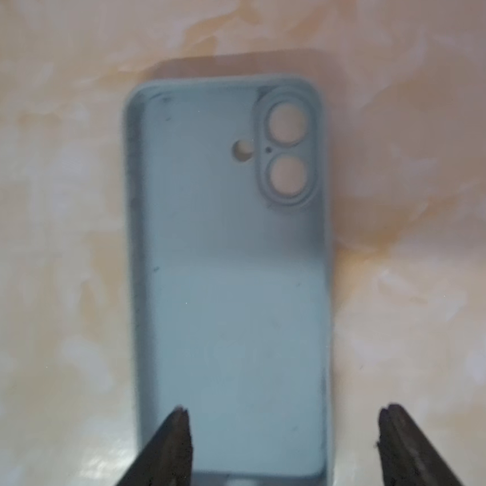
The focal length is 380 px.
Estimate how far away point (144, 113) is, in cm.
14.1
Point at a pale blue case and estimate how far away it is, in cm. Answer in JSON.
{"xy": [229, 245], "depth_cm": 14.3}
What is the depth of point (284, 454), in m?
0.146
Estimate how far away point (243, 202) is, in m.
0.141
